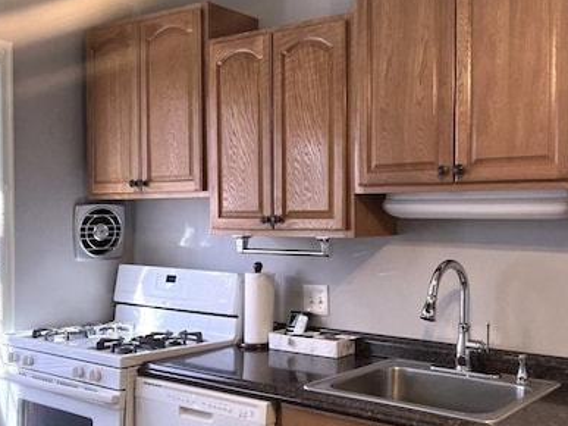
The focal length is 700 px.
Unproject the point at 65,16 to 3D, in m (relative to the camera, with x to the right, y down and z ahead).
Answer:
(-0.97, -0.88, 3.23)

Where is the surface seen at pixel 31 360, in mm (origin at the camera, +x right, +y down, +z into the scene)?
(-975, 574, 2791)

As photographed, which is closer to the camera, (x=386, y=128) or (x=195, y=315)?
(x=386, y=128)

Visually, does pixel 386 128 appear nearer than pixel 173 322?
Yes

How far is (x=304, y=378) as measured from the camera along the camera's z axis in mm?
2261

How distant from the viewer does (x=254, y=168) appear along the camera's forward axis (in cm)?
267

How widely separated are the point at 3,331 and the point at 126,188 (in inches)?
30.6

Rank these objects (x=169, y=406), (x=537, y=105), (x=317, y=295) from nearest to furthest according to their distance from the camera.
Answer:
1. (x=537, y=105)
2. (x=169, y=406)
3. (x=317, y=295)

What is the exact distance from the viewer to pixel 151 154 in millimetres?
3019

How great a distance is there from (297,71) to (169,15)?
0.72 meters

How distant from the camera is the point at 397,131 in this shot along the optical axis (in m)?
2.24

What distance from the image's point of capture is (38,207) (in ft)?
10.3

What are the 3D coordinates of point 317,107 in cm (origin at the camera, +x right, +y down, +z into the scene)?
(12, -37, 249)

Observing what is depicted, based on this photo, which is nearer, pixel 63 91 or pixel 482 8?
pixel 482 8

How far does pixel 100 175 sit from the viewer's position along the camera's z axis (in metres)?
3.23

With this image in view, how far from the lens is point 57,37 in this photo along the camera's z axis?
321cm

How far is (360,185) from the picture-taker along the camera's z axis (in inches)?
92.6

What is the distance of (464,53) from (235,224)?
1.12m

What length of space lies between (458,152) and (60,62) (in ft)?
6.41

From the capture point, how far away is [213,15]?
2.86 m

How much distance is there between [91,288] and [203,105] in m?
1.10

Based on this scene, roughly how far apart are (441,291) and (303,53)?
100 centimetres

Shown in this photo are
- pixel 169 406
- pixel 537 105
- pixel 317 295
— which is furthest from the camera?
pixel 317 295
